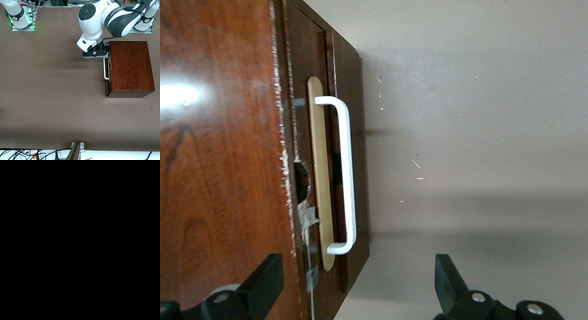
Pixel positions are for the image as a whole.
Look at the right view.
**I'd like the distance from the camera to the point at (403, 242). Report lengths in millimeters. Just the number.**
422

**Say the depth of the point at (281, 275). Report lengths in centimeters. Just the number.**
15.1

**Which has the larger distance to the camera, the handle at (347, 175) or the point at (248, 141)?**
handle at (347, 175)

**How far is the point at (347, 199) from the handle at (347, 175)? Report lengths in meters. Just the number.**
0.024

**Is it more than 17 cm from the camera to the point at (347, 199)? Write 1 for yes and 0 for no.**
1

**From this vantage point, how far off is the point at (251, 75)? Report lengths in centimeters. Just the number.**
21.1

